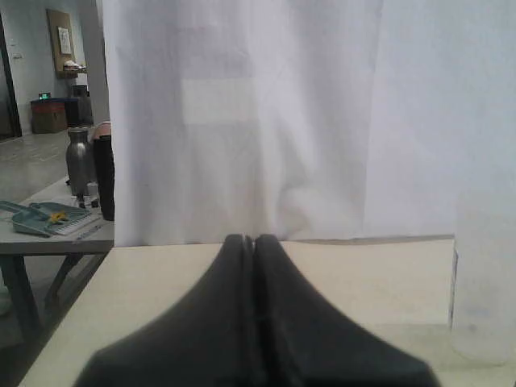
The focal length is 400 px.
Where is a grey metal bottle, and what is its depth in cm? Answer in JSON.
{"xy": [79, 155], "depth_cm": 101.7}
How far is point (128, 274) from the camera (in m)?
0.624
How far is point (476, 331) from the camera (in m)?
0.418
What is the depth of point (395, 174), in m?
0.685
